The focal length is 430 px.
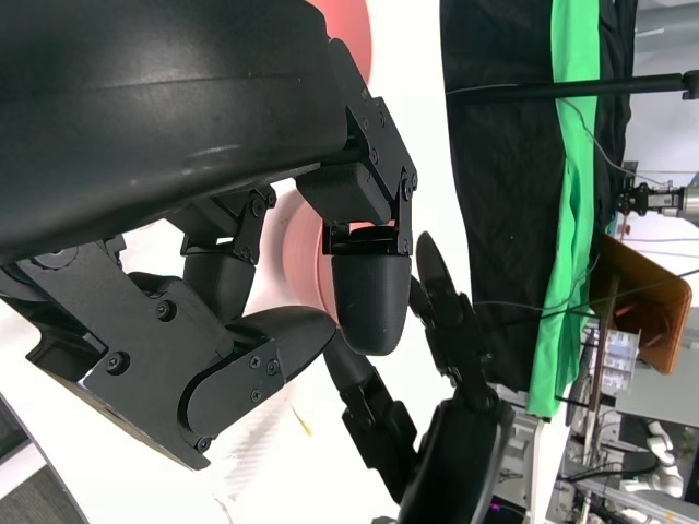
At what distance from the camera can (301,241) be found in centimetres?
29.7

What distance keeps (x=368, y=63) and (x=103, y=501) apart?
31.5 cm

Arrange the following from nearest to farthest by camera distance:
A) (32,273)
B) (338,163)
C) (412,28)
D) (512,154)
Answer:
(32,273)
(338,163)
(412,28)
(512,154)

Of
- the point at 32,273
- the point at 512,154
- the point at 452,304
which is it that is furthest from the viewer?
the point at 512,154

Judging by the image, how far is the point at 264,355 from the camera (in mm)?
100

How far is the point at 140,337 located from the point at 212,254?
0.137 feet

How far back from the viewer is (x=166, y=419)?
81 millimetres

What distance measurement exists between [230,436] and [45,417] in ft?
0.423

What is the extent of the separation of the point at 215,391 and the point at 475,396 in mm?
157

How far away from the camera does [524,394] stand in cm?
109.4

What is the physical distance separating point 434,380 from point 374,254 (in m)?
0.534

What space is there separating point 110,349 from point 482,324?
1.046 meters

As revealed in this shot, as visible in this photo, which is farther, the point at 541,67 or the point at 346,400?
the point at 541,67

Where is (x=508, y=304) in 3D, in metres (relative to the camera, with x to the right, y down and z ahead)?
(0.346, 0.095, 0.977)

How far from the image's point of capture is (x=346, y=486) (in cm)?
45.6

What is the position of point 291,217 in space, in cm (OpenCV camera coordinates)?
(-4.9, -3.4, 33.1)

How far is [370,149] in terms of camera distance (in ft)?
0.381

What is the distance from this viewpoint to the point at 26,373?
0.198 m

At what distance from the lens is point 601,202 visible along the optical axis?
3.589 feet

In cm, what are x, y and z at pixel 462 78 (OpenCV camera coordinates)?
(19.5, -33.6, 78.4)

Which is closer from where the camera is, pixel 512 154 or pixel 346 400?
pixel 346 400

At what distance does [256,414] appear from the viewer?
0.329m

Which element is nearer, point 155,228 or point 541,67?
point 155,228
